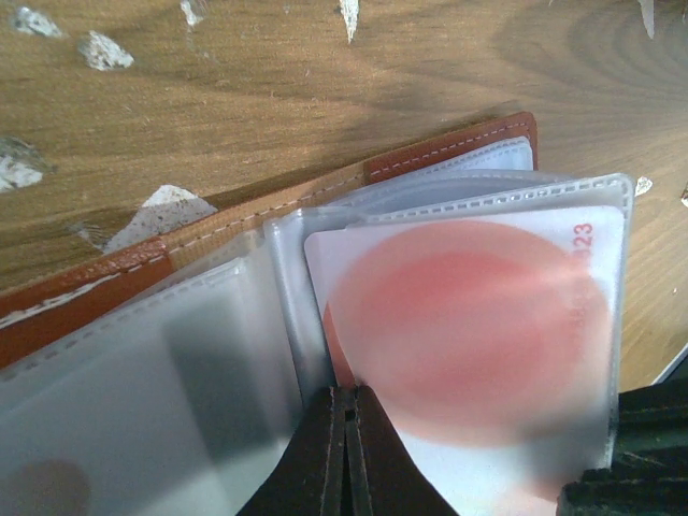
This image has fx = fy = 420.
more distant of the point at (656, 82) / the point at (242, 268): the point at (656, 82)
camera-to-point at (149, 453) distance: 0.062 metres
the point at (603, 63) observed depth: 0.140 metres
